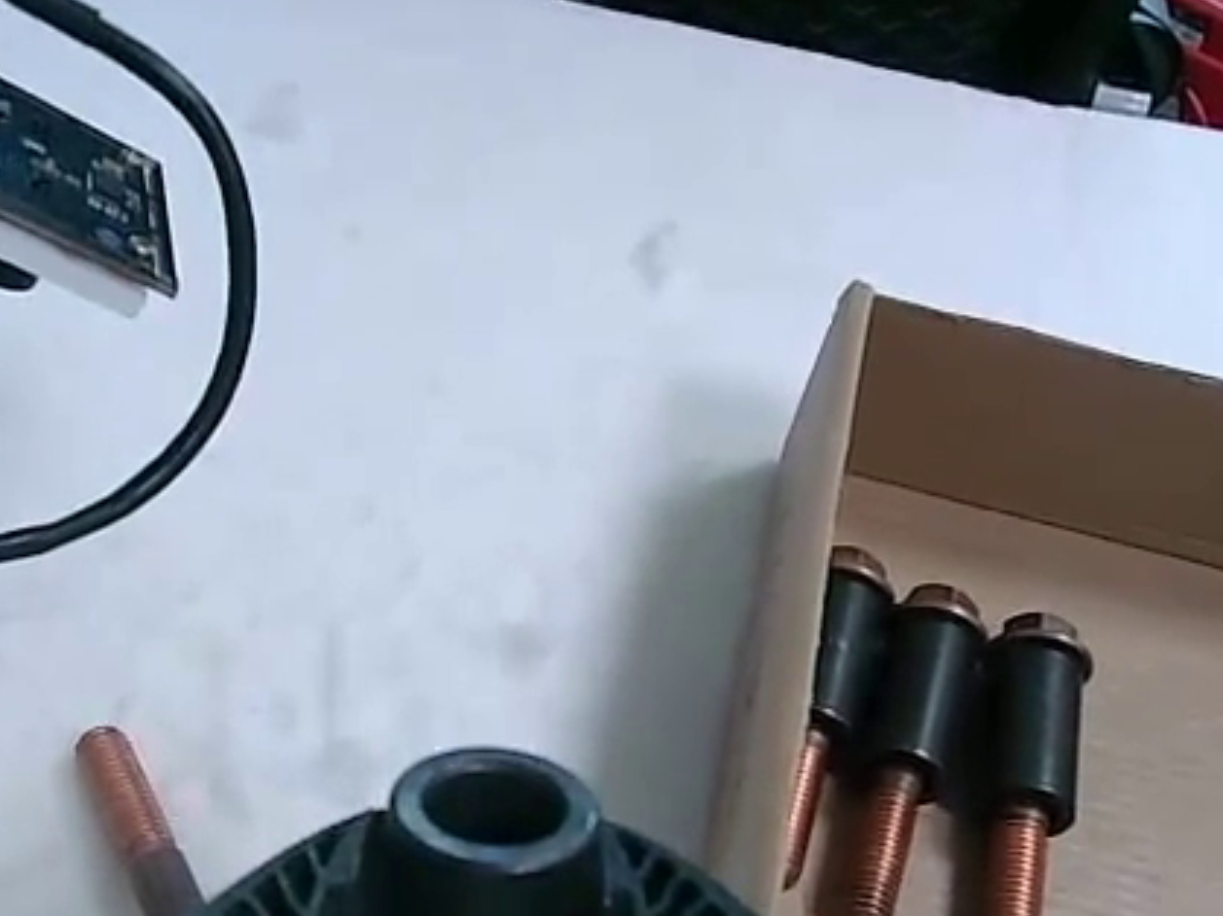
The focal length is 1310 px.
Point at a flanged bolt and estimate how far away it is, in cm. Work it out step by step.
Location: (1040, 672)
Edges: (990, 792), (1074, 798)
Span in pixels = sqrt((1074 - 990)^2 + (798 - 792)^2) = 84 px
True span ≈ 1.5 cm
Depth = focal length * true span / span in pixels = 1310 * 1.5 / 84 = 23.4 cm
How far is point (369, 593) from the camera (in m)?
0.269
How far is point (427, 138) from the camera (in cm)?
36.8
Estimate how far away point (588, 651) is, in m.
0.266
